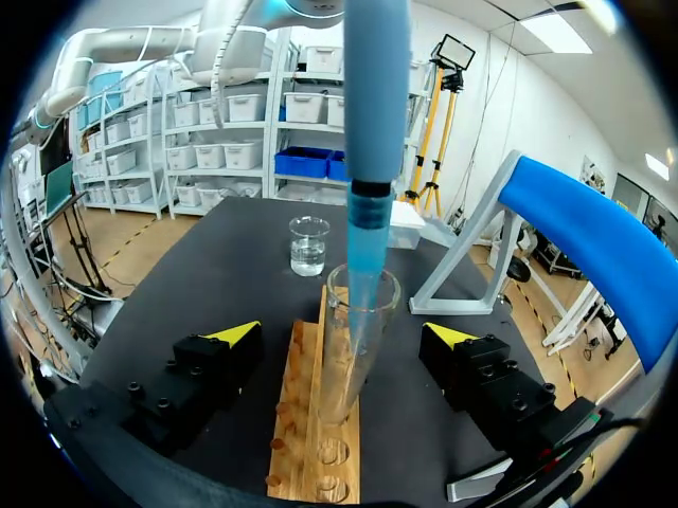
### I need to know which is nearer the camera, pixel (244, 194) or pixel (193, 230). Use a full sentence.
Looking at pixel (244, 194) and pixel (193, 230), the camera sits closer to pixel (193, 230).

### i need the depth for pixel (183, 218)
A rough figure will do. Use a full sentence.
Pixel (183, 218) sits 1.9 m from the camera.

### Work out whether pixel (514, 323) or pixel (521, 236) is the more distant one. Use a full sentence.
Of pixel (514, 323) and pixel (521, 236), the more remote from the camera is pixel (521, 236).

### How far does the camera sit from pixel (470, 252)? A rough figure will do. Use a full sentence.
From where the picture was taken, pixel (470, 252) is about 2.2 m away.

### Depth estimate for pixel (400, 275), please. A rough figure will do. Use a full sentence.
From the viewpoint of this photo, pixel (400, 275) is 0.4 m away.

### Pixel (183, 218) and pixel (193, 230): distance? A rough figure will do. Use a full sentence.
The 3D distance between pixel (183, 218) and pixel (193, 230) comes to 2.0 m.

